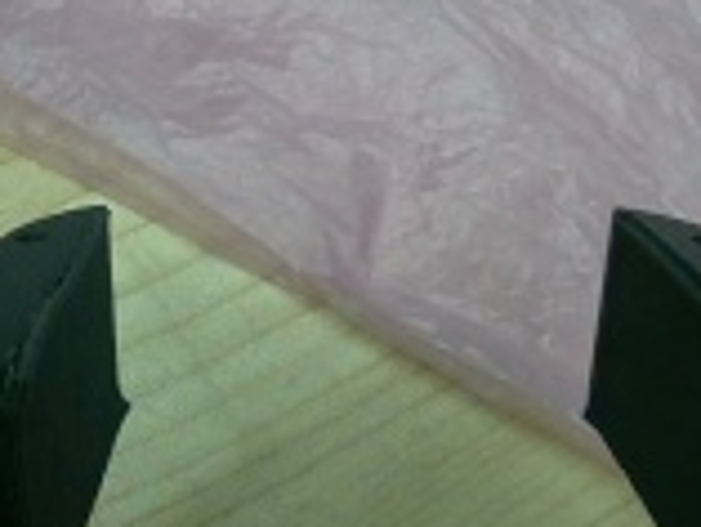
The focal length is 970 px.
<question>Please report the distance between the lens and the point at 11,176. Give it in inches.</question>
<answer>about 5.7 inches</answer>
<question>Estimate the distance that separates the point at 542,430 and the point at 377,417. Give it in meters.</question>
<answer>about 0.022 meters</answer>
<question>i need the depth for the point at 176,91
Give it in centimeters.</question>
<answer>about 15.4 centimeters</answer>
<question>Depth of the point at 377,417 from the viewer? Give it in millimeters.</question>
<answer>about 128 millimeters</answer>
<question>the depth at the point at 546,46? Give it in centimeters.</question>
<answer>about 16.1 centimeters</answer>
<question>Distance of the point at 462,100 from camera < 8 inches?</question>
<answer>yes</answer>
